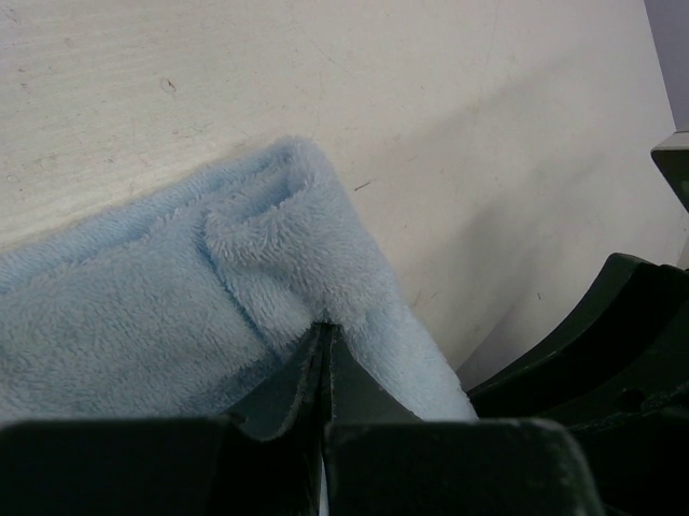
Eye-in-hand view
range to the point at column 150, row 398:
11.4cm
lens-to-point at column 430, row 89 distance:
21.0cm
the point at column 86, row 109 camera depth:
12.2cm
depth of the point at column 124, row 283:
11.1cm
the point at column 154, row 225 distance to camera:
12.1cm
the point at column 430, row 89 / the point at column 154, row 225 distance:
15.2cm
